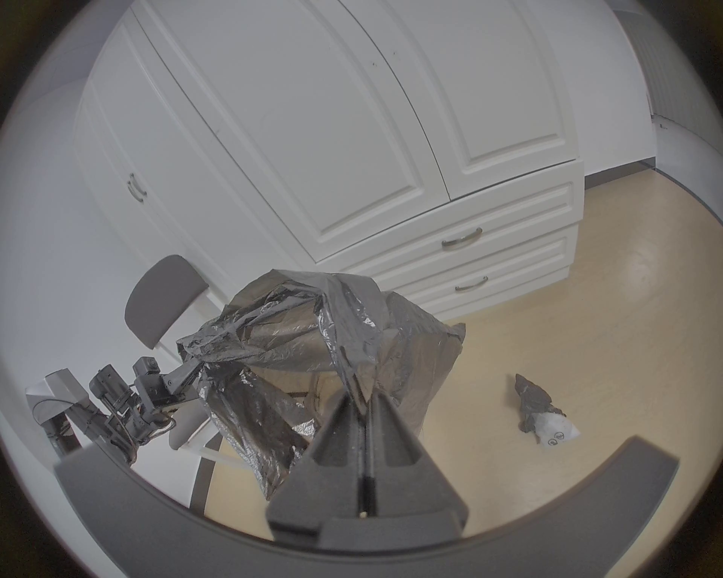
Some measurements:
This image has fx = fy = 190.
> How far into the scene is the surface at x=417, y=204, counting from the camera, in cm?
about 42.9 cm
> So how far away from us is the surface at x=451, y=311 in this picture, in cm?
about 67.0 cm
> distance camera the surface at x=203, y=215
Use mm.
about 465 mm
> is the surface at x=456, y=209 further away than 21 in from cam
no
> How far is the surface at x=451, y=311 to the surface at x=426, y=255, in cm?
about 27.8 cm
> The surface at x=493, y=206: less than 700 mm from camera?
yes
